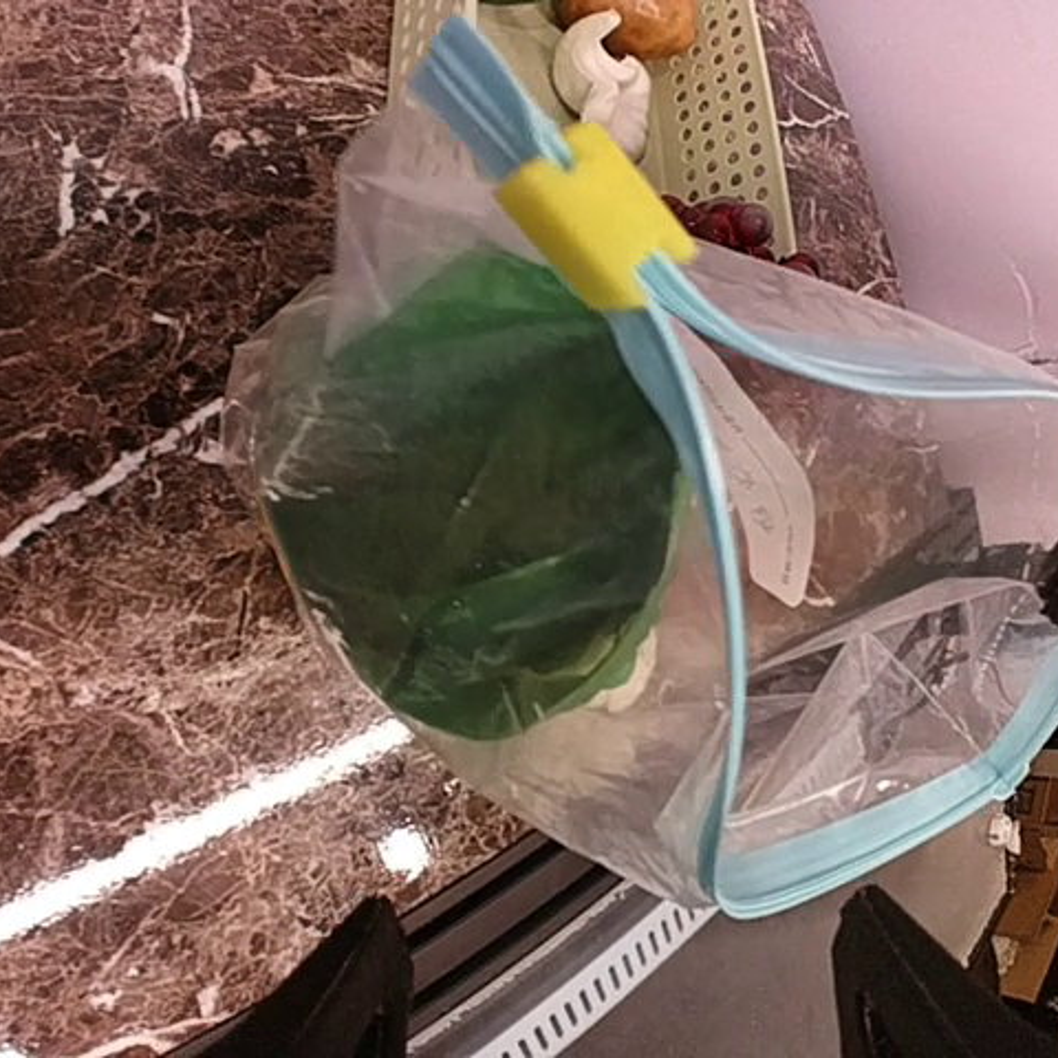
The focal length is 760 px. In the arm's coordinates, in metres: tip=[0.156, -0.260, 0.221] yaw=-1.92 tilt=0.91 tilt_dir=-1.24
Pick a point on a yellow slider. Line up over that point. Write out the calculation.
Yellow slider: at (583, 210)
Spot straight below the gripper: (210, 730)
Error right in the picture ≈ -0.019 m, ignoring height (the point only appears right of the landing spot because of the viewpoint)
Error up in the picture ≈ 0.087 m
Picture right, in the arm's axes = (cos(yaw), sin(yaw)) = (cos(-1.92), sin(-1.92)) = (-0.342, -0.940)
Picture up, in the arm's axes = (-sin(yaw), cos(yaw)) = (0.940, -0.342)
Move = error right · picture right + error up · picture up = -0.019 · (-0.342, -0.940) + 0.087 · (0.940, -0.342) = (0.088, -0.012) m
New position = tip + move = (0.156, -0.260) + (0.088, -0.012) = (0.244, -0.272) m
Distance to move = √(0.088² + (-0.012)²) = 0.089 m
Already lined up (within 0.02 m)? 0.089 ≥ 0.02, so no
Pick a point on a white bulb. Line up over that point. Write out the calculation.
White bulb: at (605, 91)
Spot straight below the gripper: (210, 730)
Error right in the picture ≈ 0.158 m
Error up in the picture ≈ 0.306 m
Picture right, in the arm's axes = (cos(yaw), sin(yaw)) = (cos(-1.92), sin(-1.92)) = (-0.342, -0.940)
Picture up, in the arm's axes = (-sin(yaw), cos(yaw)) = (0.940, -0.342)
Move = error right · picture right + error up · picture up = 0.158 · (-0.342, -0.940) + 0.306 · (0.940, -0.342) = (0.234, -0.253) m
New position = tip + move = (0.156, -0.260) + (0.234, -0.253) = (0.390, -0.513) m
Distance to move = √(0.234² + (-0.253)²) = 0.345 m
Already lined up (within 0.02 m)? 0.345 ≥ 0.02, so no
